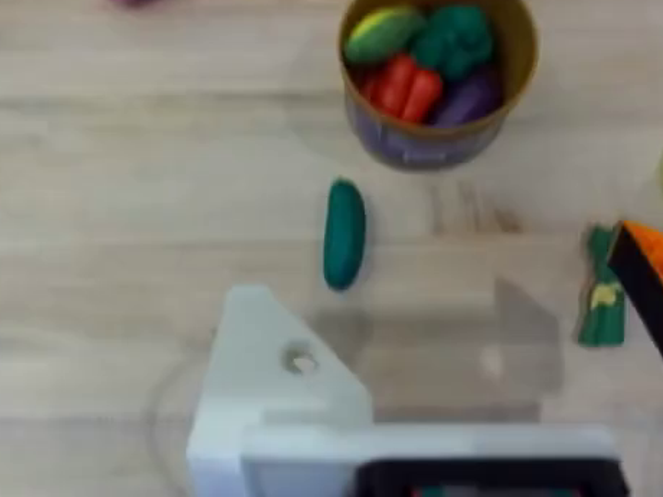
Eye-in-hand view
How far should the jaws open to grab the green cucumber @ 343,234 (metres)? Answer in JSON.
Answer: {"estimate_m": 0.033}
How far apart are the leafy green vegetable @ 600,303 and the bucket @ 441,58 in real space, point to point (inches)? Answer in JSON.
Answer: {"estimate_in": 8.8}
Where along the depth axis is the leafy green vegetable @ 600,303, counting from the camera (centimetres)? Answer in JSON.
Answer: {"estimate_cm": 40.1}
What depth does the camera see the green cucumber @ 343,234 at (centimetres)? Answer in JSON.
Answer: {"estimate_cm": 40.7}
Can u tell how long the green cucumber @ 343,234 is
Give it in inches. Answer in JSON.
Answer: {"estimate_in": 3.5}
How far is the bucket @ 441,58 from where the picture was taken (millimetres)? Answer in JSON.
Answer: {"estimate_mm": 403}
